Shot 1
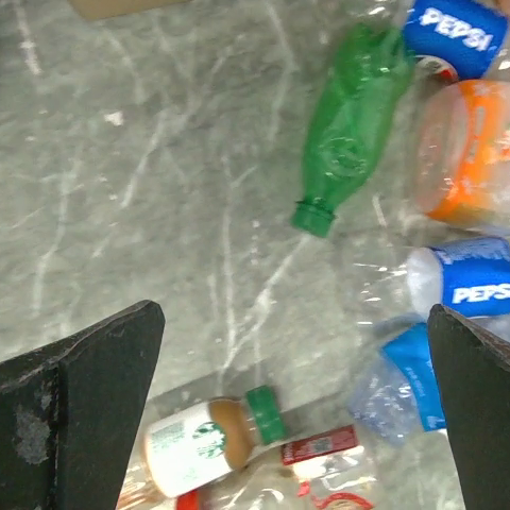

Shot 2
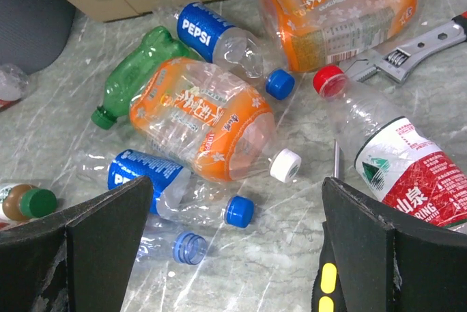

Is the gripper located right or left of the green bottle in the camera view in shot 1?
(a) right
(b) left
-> (b) left
